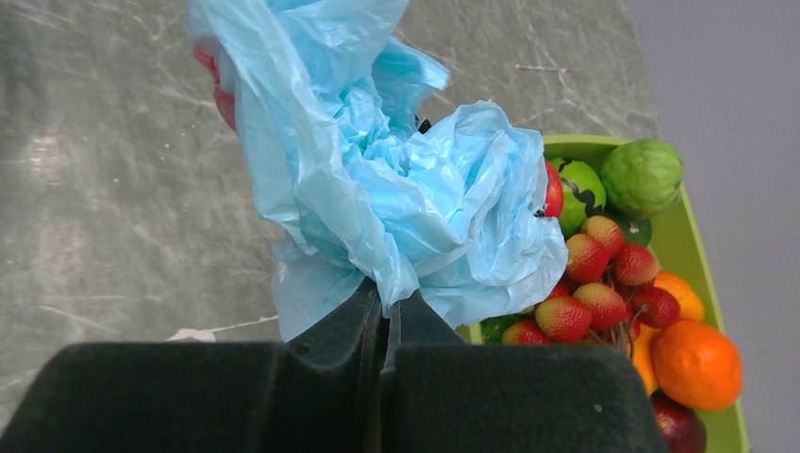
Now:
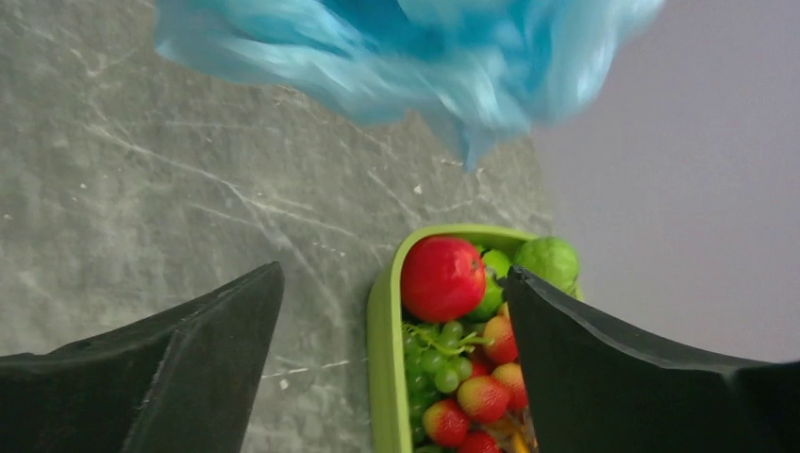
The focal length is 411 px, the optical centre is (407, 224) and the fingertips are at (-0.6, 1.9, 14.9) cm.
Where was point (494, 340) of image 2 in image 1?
[573, 260]
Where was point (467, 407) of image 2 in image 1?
[545, 327]
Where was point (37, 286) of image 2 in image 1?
[148, 235]
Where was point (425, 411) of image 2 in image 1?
[504, 331]
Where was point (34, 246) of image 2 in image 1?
[139, 204]
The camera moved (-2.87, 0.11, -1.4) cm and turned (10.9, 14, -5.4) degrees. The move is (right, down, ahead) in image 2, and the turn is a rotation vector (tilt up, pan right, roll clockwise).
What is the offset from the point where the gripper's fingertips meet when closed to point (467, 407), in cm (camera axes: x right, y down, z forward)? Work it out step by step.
In image 1: (545, 327)
Lens distortion: small
With the camera's turn undone = (545, 327) rotated by (-10.9, -14, 5.4) degrees = (431, 417)
Parallax in x = 431 − 467 = -36 px
Pixels from centre = 431 − 407 = 24 px
Depth = (focal length × move right − pixels from centre × move ahead) / parallax = (411 × (-2.87) − 24 × (-1.4)) / (-36) = (-1179.57 − (-33.6)) / (-36) = -1145.97 / (-36) = 31.8 cm
Right of the camera = (x − centre x) × depth / focal length = (467 − 407) × 31.8 / 411 = 4.6 cm
Down from the camera = (y − centre y) × depth / focal length = (407 − 224) × 31.8 / 411 = 14.2 cm
From the fingertips = (right, down, depth) − fingertips = (4.6, 14.2, 31.8) − (-0.6, 1.9, 14.9) = (5.2, 12.3, 16.9) cm
Between the fingers? no
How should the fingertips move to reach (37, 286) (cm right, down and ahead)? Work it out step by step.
In image 1: (148, 235)
Lens distortion: small
With the camera's turn undone = (148, 235) rotated by (-10.9, -14, 5.4) degrees = (-34, 290)
Parallax in x = -34 − 37 = -71 px
Pixels from centre = -34 − 407 = -441 px
Depth = (focal length × move right − pixels from centre × move ahead) / parallax = (411 × (-2.87) − (-441) × (-1.4)) / (-71) = (-1179.57 − 617.4) / (-71) = -1796.97 / (-71) = 25.3 cm
Right of the camera ≈ -23.1 cm
Down from the camera ≈ 3.9 cm
From the fingertips = (right, down, depth) − fingertips = (-23.1, 3.9, 25.3) − (-0.6, 1.9, 14.9) = (-22.5, 2.0, 10.4) cm
Between the fingers? no
